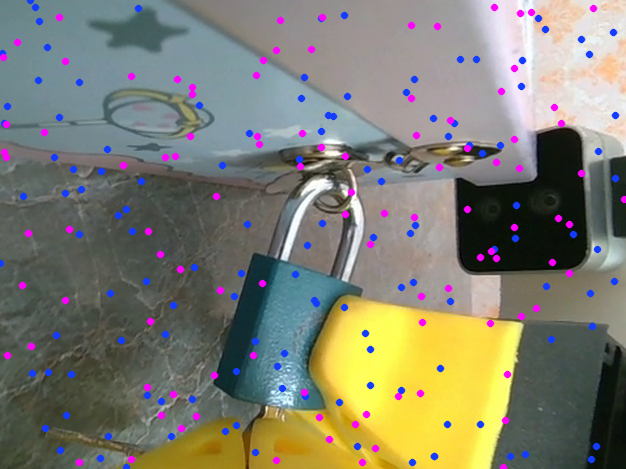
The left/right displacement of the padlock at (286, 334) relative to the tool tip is 0.007 metres right.
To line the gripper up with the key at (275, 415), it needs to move 0.005 metres right.
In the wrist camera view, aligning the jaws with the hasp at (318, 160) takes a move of 0.011 metres right and 0.050 metres up.
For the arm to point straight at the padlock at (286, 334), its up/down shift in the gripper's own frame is 0.022 metres up.
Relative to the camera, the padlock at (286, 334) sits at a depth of 0.087 metres.
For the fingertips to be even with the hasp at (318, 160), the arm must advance 0.010 metres.
